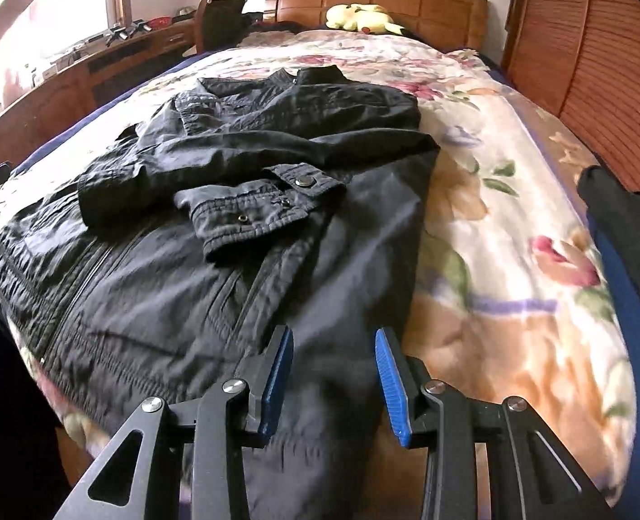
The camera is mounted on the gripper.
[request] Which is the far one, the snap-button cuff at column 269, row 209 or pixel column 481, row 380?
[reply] The snap-button cuff at column 269, row 209, by depth.
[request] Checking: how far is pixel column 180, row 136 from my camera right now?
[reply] Pixel column 180, row 136 sits about 33.1 cm away.
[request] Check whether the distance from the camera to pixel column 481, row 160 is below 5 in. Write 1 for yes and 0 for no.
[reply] 0
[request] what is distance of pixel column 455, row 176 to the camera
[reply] Approximately 28.7 cm.
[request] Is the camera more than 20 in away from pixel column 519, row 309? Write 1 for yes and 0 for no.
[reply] 0
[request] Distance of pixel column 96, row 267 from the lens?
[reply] Approximately 18.4 cm.
